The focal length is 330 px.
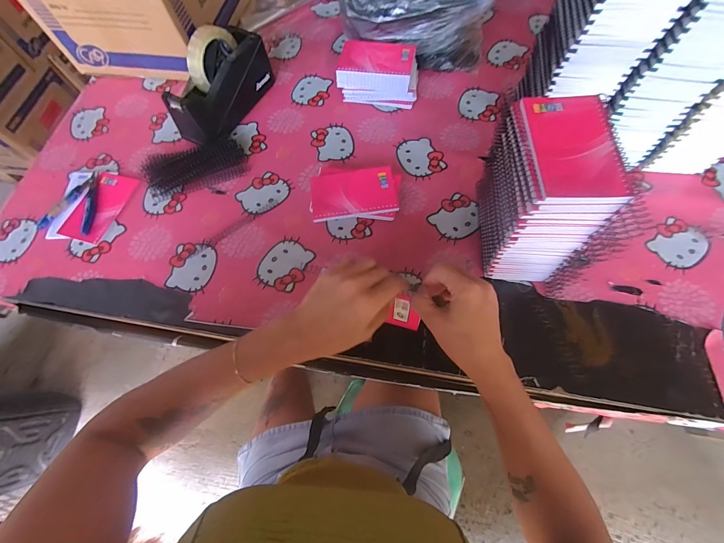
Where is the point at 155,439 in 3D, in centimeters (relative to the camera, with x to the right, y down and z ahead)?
(-20.0, 16.3, 31.9)

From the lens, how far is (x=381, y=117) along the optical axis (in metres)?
0.614

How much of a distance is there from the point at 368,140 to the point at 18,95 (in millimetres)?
1866

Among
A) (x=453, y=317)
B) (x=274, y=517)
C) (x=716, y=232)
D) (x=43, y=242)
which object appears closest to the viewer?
(x=274, y=517)

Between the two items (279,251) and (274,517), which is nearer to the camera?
(274,517)

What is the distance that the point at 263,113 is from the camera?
63.3 cm

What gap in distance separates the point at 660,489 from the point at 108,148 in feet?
6.140

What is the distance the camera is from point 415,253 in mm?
498

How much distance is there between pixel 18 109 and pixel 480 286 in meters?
2.164

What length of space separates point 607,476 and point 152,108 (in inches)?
67.33

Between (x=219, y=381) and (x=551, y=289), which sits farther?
(x=551, y=289)

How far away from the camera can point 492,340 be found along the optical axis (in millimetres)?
324

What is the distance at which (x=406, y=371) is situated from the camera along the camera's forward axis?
1.455 ft

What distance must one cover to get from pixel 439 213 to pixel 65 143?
0.712 m

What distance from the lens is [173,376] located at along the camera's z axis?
347 millimetres

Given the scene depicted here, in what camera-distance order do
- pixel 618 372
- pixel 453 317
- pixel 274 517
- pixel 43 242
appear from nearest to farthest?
pixel 274 517, pixel 453 317, pixel 618 372, pixel 43 242

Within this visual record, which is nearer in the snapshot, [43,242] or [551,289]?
[551,289]

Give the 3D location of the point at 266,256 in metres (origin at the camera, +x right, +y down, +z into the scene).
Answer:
(-0.148, -0.023, 0.509)

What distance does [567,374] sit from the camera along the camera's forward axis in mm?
422

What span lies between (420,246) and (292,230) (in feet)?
0.662

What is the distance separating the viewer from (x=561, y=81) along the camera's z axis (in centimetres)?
44.0

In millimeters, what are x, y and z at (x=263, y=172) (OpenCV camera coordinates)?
(-172, -172, 574)

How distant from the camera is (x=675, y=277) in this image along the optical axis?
1.536 ft
